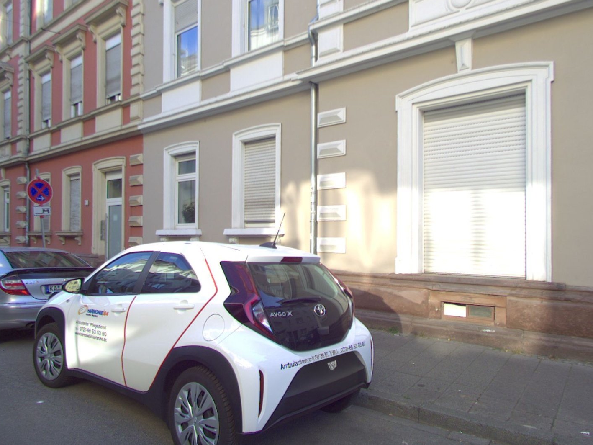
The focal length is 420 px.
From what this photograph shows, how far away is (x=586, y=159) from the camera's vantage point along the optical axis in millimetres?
5097

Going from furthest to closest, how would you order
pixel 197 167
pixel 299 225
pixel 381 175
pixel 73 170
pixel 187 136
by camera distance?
pixel 73 170 > pixel 197 167 > pixel 187 136 > pixel 299 225 > pixel 381 175

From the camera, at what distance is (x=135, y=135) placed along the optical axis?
1094 cm

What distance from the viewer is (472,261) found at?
19.8ft

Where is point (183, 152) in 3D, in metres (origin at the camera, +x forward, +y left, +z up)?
(9.89, 2.72, 1.63)

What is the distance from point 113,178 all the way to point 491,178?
33.3 feet

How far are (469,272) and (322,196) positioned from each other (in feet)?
8.51

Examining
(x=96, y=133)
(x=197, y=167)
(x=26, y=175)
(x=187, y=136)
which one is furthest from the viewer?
(x=26, y=175)

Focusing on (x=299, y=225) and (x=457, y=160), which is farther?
(x=299, y=225)

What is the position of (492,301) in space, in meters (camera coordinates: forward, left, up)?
(5.59, -2.56, -1.00)

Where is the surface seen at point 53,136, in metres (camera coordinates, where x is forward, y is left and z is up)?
(13.95, 8.32, 2.87)

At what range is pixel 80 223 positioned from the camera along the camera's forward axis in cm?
1268

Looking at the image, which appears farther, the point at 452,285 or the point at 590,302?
the point at 452,285

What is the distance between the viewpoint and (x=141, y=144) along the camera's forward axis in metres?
10.8

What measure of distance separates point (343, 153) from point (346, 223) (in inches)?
45.0

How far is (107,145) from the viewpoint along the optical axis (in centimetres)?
1185

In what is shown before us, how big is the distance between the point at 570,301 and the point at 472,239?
4.59 feet

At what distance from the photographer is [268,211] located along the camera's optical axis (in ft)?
27.7

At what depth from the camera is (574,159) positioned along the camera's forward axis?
517cm

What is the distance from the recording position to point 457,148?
621cm

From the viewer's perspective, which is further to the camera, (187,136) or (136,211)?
(136,211)

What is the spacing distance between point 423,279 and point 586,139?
2.56m

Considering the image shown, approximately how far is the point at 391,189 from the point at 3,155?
16294 mm
